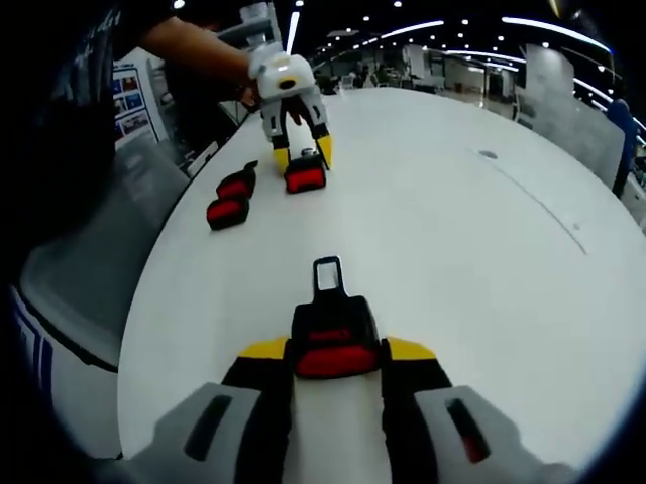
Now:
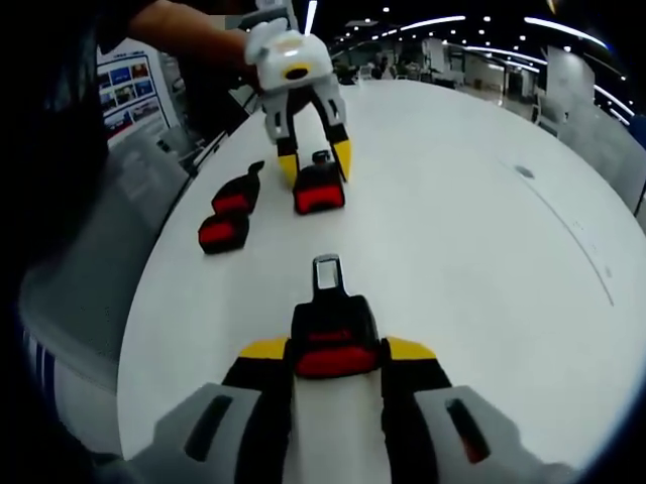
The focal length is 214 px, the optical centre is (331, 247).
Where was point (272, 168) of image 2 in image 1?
[266, 163]
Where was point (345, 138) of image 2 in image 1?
[327, 134]
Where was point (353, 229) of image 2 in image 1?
[336, 201]
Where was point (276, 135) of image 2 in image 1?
[271, 134]
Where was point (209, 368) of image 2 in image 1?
[215, 315]
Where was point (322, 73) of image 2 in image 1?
[306, 84]
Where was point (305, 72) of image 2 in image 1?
[293, 83]
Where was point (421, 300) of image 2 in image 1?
[393, 243]
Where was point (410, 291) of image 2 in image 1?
[384, 237]
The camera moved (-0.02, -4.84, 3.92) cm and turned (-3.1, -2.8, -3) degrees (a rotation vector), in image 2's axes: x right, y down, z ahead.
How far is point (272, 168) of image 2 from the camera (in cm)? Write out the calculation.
Same point in image 1: (266, 163)
Lens distortion: too large to triangulate
Depth ≈ 32.0 cm
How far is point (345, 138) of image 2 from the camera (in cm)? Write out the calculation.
Same point in image 1: (327, 134)
Lens distortion: too large to triangulate
Depth ≈ 22.3 cm
